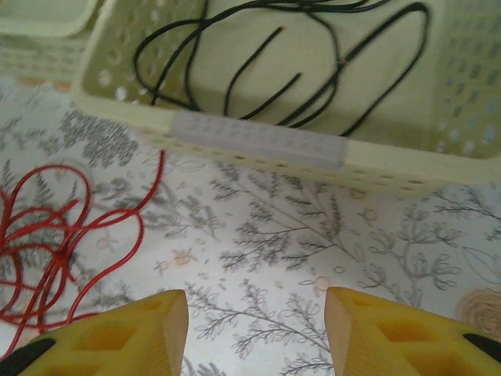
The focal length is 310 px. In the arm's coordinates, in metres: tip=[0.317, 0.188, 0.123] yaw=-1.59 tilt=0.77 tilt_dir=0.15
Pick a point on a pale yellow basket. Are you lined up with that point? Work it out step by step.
Pale yellow basket: pixel (432, 136)
Spot straight below the gripper: (282, 295)
Gap right in the image ≈ 0.103 m
Gap up in the image ≈ 0.097 m
Image right, in the arm's axes = (cos(yaw), sin(yaw)) = (cos(-1.59), sin(-1.59)) = (-0.019, -1.000)
Image up, in the arm's axes = (-sin(yaw), cos(yaw)) = (1.000, -0.019)
Move = gap right × image right + gap up × image up = 0.103 × (-0.019, -1.000) + 0.097 × (1.000, -0.019) = (0.095, -0.105) m
Target = tip + move = (0.317, 0.188) + (0.095, -0.105) = (0.412, 0.083) m
Distance to move = √(0.095² + (-0.105)²) = 0.142 m
Lined up (within 0.02 m)? 0.142 ≥ 0.02, so no
